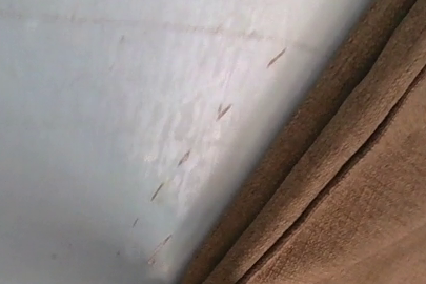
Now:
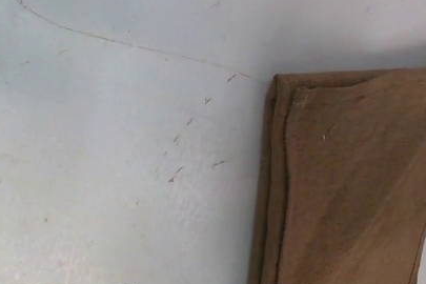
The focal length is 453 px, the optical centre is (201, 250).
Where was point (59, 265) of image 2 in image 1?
out of view
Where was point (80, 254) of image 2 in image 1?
out of view
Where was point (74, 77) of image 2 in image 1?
out of view
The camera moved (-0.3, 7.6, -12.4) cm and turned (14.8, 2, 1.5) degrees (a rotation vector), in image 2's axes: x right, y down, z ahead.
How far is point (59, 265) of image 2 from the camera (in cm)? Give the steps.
Same point in image 1: out of view, so can't triangulate
Estimated depth: about 23.1 cm
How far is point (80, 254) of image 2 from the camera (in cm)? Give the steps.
Same point in image 1: out of view, so can't triangulate
Estimated depth: about 23.6 cm
